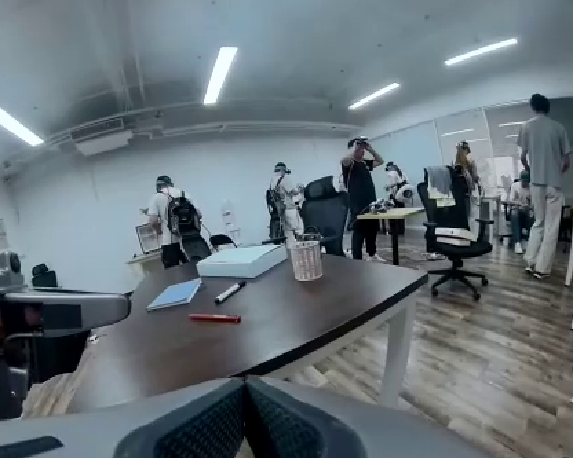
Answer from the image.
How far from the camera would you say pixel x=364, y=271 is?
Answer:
58.7 centimeters
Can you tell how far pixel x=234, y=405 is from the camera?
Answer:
7.5 centimeters
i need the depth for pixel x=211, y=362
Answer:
26.8 centimeters
